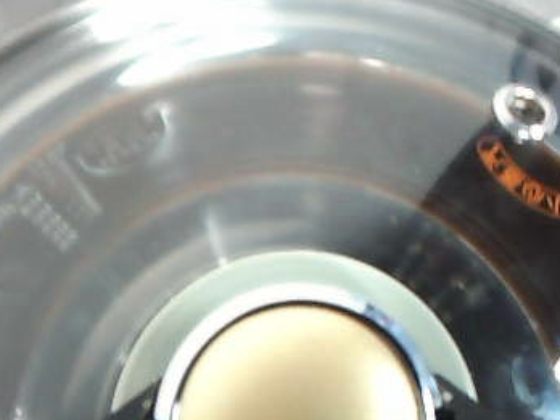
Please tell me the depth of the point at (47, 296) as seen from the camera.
It's about 17.3 centimetres away.
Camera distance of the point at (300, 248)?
It's roughly 17.6 centimetres from the lens.
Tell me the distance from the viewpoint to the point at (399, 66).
It's 17.6 centimetres away.
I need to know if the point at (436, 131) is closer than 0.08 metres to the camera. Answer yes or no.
No
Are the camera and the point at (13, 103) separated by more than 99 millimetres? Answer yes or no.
Yes
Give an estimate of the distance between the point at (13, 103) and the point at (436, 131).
Looks like 9.7 centimetres.
